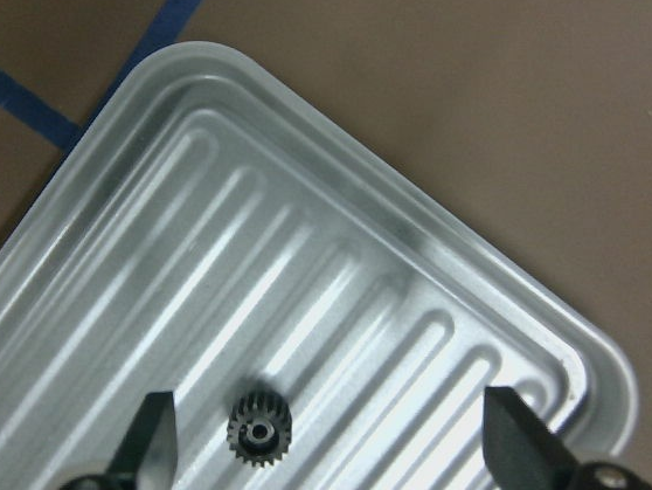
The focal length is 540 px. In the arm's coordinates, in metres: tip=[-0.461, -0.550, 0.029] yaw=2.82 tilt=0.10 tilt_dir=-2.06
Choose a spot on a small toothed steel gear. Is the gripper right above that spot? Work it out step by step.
Small toothed steel gear: pixel (258, 430)
Going straight down, the gripper lands at: (320, 378)
Gap right in the image: about -0.020 m
Gap up in the image: about -0.015 m
Image right, in the arm's axes = (cos(yaw), sin(yaw)) = (cos(2.82), sin(2.82)) = (-0.949, 0.316)
Image up, in the arm's axes = (-sin(yaw), cos(yaw)) = (-0.316, -0.949)
Move = gap right * image right + gap up * image up = -0.020 * (-0.949, 0.316) + (-0.015) * (-0.316, -0.949) = (0.024, 0.008) m
Target = tip + move = (-0.461, -0.550) + (0.024, 0.008) = (-0.437, -0.542) m
Distance to move = sqrt(0.024^2 + 0.008^2) = 0.025 m
Lined up (within 0.02 m)? 0.025 >= 0.02, so no
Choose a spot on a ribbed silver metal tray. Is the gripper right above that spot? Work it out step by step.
Ribbed silver metal tray: pixel (217, 247)
Going straight down, the gripper lands at: (320, 378)
Gap right in the image: about -0.033 m
Gap up in the image: about 0.045 m
Image right, in the arm's axes = (cos(yaw), sin(yaw)) = (cos(2.82), sin(2.82)) = (-0.949, 0.316)
Image up, in the arm's axes = (-sin(yaw), cos(yaw)) = (-0.316, -0.949)
Move = gap right * image right + gap up * image up = -0.033 * (-0.949, 0.316) + 0.045 * (-0.316, -0.949) = (0.017, -0.053) m
Target = tip + move = (-0.461, -0.550) + (0.017, -0.053) = (-0.444, -0.603) m
Distance to move = sqrt(0.017^2 + (-0.053)^2) = 0.056 m
Lined up (within 0.02 m)? 0.056 >= 0.02, so no
